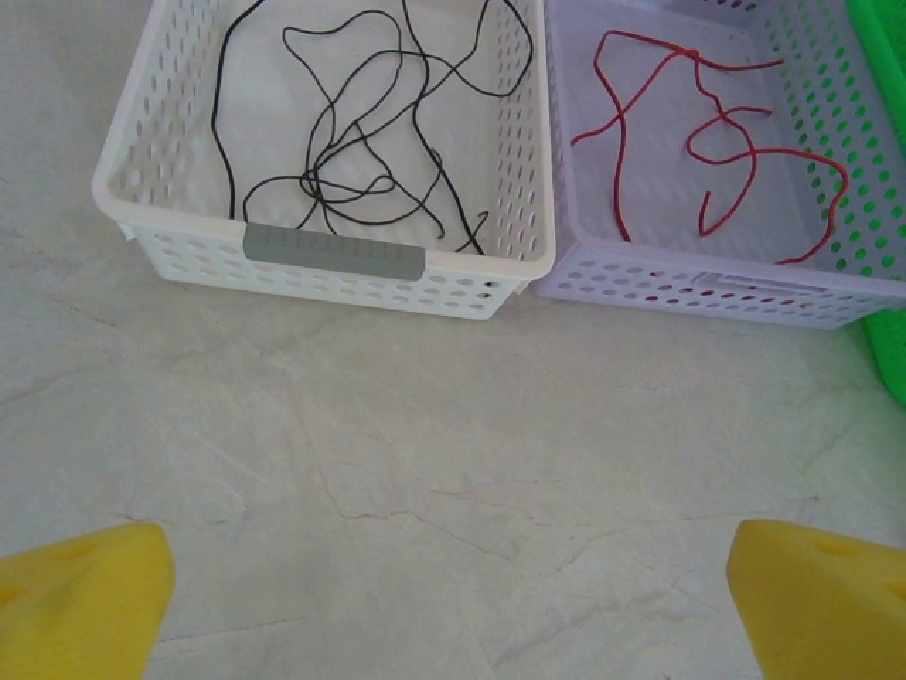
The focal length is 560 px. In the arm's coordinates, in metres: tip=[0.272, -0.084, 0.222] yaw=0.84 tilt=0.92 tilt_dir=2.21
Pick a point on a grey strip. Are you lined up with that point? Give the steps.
Grey strip: pixel (265, 244)
Where the gripper would land if lowered vertically: (342, 583)
Offset right in the image: about -0.049 m
Offset up in the image: about 0.133 m
Image right, in the arm's axes = (cos(yaw), sin(yaw)) = (cos(0.84), sin(0.84)) = (0.667, 0.745)
Image up, in the arm's axes = (-sin(yaw), cos(yaw)) = (-0.745, 0.667)
Move = offset right * image right + offset up * image up = -0.049 * (0.667, 0.745) + 0.133 * (-0.745, 0.667) = (-0.132, 0.052) m
New position = tip + move = (0.272, -0.084) + (-0.132, 0.052) = (0.140, -0.032) m
Distance to move = sqrt((-0.132)^2 + 0.052^2) = 0.142 m
Lined up (within 0.02 m)? 0.142 >= 0.02, so no
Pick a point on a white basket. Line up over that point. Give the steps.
White basket: pixel (162, 184)
Where the gripper would land if lowered vertically: (342, 583)
Offset right in the image: about -0.113 m
Offset up in the image: about 0.195 m
Image right, in the arm's axes = (cos(yaw), sin(yaw)) = (cos(0.84), sin(0.84)) = (0.667, 0.745)
Image up, in the arm's axes = (-sin(yaw), cos(yaw)) = (-0.745, 0.667)
Move = offset right * image right + offset up * image up = -0.113 * (0.667, 0.745) + 0.195 * (-0.745, 0.667) = (-0.221, 0.046) m
New position = tip + move = (0.272, -0.084) + (-0.221, 0.046) = (0.051, -0.038) m
Distance to move = sqrt((-0.221)^2 + 0.046^2) = 0.226 m
Already lined up (within 0.02 m)? 0.226 >= 0.02, so no
